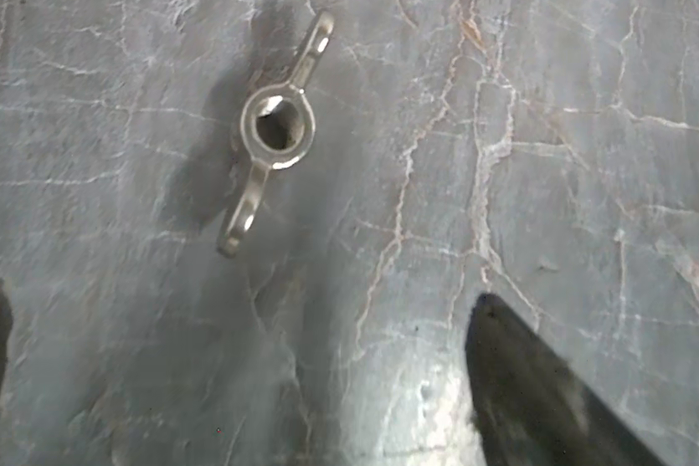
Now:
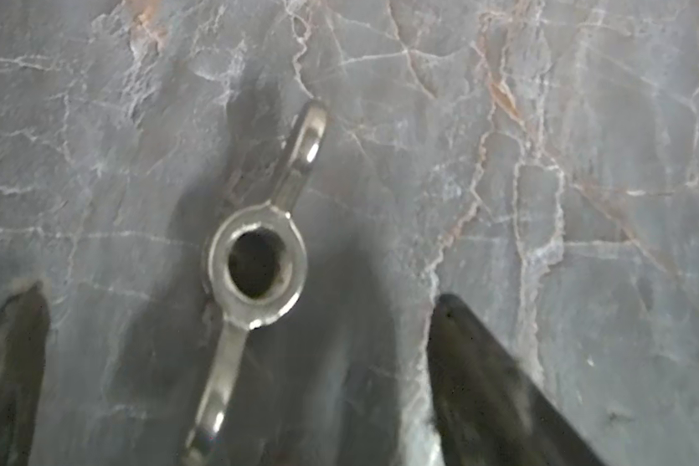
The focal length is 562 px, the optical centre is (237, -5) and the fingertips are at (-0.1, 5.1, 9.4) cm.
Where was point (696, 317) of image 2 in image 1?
[610, 203]
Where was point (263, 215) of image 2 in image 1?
[283, 91]
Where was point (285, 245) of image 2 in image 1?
[298, 114]
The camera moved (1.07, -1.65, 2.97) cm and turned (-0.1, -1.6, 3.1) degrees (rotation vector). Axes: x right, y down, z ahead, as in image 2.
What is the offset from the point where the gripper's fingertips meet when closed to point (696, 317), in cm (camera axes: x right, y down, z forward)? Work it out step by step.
In image 1: (610, 203)
Lens distortion: small
Without the rotation = (610, 203) rotated by (0.1, 1.6, -3.1) degrees = (644, 185)
Disparity in y = 185 − 317 = -132 px
Pixels from centre = 185 − (-5) = 190 px
Depth = (focal length × move down − pixels from centre × move ahead) / disparity = (562 × (-1.65) − 190 × 2.97) / (-132) = (-927.3 − 564.3) / (-132) = -1491.6 / (-132) = 11.3 cm
Right of the camera ≈ 9.2 cm
Down from the camera ≈ 6.1 cm
Offset = (right, down, depth) − fingertips = (9.2, 6.1, 11.3) − (-0.1, 5.1, 9.4) = (9.3, 1.0, 1.9) cm
If I closed now, would that point be between the fingertips? no
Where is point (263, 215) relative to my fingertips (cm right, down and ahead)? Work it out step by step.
In image 1: (283, 91)
Lens distortion: small
Without the rotation = (283, 91) rotated by (0.1, 1.6, -3.1) degrees = (304, 87)
Disparity in y = 87 − 215 = -128 px
Pixels from centre = 87 − (-5) = 92 px
Depth = (focal length × move down − pixels from centre × move ahead) / disparity = (562 × (-1.65) − 92 × 2.97) / (-128) = (-927.3 − 273.24) / (-128) = -1200.54 / (-128) = 9.4 cm
Right of the camera ≈ 0.4 cm
Down from the camera ≈ 3.4 cm
Offset = (right, down, depth) − fingertips = (0.4, 3.4, 9.4) − (-0.1, 5.1, 9.4) = (0.5, -1.7, 0.0) cm
If I closed now, would that point be between the fingertips? maybe
